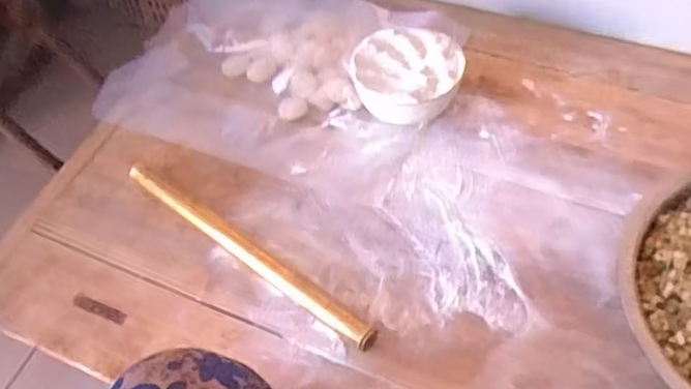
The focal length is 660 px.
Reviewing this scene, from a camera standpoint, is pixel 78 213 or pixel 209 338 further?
pixel 78 213

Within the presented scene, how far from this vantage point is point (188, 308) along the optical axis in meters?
0.606

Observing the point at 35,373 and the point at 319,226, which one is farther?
the point at 35,373

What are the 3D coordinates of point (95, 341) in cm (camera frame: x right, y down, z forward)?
(-22.5, 13.3, 59.7)

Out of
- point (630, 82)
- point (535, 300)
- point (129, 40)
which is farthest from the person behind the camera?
point (129, 40)

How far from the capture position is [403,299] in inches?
23.69

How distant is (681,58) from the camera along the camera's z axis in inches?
29.06

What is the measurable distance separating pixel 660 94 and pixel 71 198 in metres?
0.634

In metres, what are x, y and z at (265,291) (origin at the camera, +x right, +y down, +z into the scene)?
(-0.074, 0.089, 0.612)

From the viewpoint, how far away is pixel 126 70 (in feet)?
2.626

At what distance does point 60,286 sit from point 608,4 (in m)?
0.650

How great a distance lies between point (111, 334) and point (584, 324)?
1.377 ft

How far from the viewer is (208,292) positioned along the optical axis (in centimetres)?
61.8

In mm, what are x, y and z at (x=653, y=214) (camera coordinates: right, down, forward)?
(257, 17, 553)

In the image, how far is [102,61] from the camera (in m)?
1.293

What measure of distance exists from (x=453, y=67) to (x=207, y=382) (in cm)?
42.6

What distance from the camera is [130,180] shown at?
2.290ft

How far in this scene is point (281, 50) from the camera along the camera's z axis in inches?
30.43

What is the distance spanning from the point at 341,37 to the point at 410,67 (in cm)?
11.8

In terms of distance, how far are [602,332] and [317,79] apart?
0.397 m

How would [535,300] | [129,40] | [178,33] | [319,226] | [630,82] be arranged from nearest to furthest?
1. [535,300]
2. [319,226]
3. [630,82]
4. [178,33]
5. [129,40]

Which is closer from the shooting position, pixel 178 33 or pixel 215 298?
pixel 215 298

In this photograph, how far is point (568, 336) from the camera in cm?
56.9
